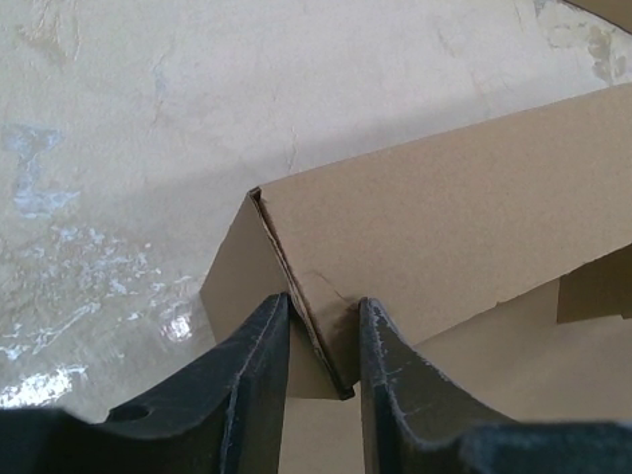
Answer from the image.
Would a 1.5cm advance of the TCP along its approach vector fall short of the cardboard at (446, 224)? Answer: yes
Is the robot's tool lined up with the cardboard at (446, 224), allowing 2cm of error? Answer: no
